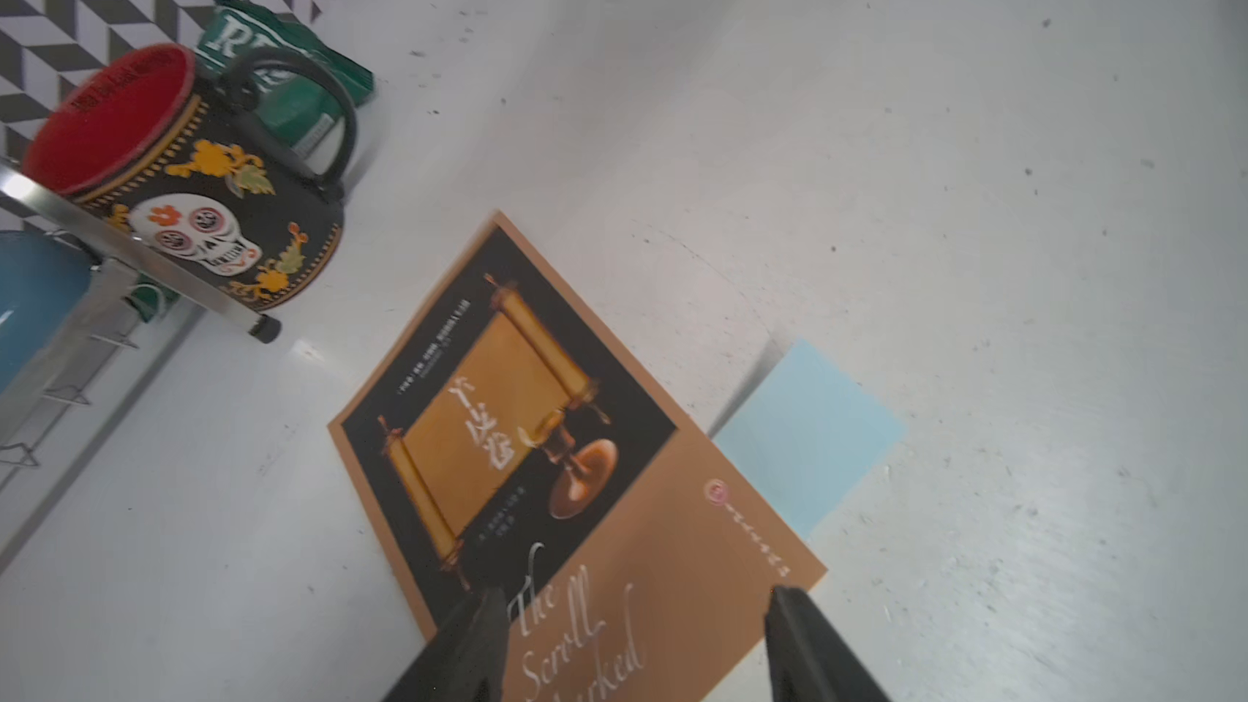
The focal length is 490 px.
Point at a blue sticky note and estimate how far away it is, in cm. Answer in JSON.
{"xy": [809, 433], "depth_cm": 21.0}
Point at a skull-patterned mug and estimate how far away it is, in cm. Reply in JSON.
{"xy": [156, 146], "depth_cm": 24.4}
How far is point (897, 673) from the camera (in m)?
0.175
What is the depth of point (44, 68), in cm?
36.4
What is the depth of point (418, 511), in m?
0.244
